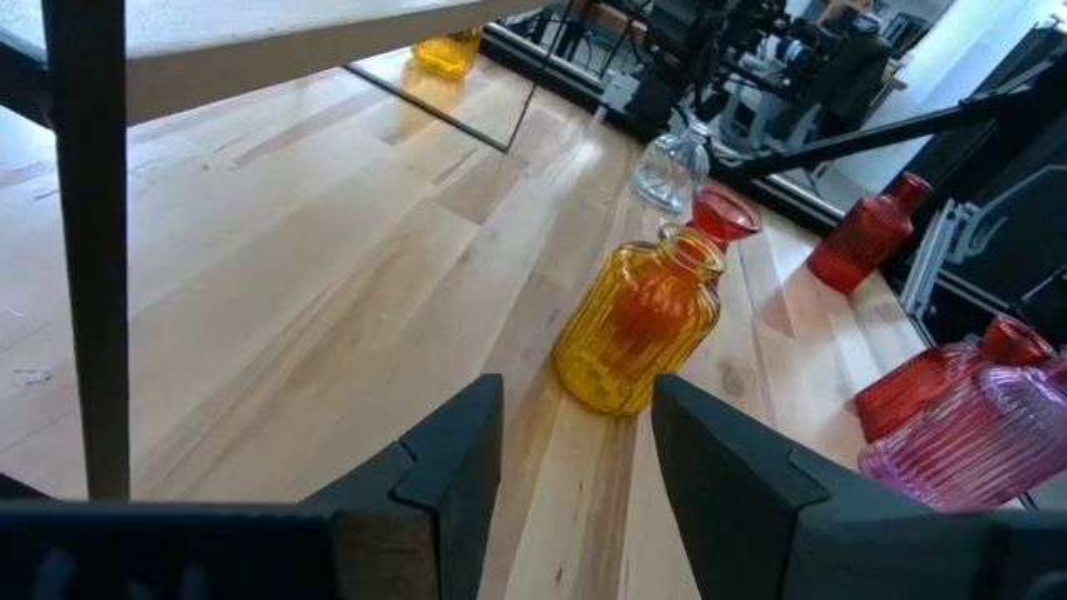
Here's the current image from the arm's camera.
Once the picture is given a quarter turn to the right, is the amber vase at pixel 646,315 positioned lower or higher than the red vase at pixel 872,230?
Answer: higher
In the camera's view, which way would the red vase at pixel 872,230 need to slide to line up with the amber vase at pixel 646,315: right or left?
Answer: left
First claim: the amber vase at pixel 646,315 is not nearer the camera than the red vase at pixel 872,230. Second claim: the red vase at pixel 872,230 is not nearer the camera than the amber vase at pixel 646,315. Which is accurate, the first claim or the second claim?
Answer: the second claim
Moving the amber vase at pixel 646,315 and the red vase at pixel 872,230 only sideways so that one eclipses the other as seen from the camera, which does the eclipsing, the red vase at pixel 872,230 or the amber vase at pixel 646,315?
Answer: the amber vase
